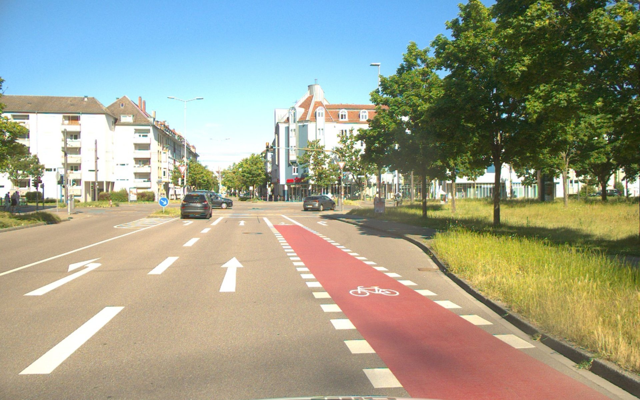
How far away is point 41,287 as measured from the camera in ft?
30.4

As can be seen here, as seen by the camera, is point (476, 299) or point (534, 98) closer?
point (476, 299)

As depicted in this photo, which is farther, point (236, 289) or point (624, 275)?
point (236, 289)

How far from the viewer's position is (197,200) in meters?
34.3

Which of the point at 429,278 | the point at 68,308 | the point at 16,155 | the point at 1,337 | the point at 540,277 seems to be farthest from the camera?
the point at 16,155

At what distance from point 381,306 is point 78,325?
4.03 metres

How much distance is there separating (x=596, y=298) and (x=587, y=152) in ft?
153

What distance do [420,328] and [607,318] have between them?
2.01 meters

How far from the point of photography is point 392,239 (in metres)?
20.2

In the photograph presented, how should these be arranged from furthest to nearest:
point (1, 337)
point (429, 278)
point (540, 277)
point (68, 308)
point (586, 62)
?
1. point (586, 62)
2. point (429, 278)
3. point (540, 277)
4. point (68, 308)
5. point (1, 337)

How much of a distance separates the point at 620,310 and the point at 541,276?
237 centimetres

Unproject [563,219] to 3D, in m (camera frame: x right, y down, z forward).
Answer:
(11.55, 1.03, 26.15)

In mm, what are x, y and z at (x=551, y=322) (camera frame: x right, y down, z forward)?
(2590, 1369, 6150)

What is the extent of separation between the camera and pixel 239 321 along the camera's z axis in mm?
6946

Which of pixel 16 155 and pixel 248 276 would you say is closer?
pixel 248 276

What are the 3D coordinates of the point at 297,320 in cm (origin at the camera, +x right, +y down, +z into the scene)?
(-36, 154, 701)

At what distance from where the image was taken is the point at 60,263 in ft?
41.1

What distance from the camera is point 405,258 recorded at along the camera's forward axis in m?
14.1

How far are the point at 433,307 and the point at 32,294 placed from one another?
20.7 feet

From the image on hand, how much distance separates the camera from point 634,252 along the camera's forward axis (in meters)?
12.5

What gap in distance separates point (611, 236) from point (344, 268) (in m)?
9.56

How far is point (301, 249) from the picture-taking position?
1625 cm

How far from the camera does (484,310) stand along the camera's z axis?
7.55 m
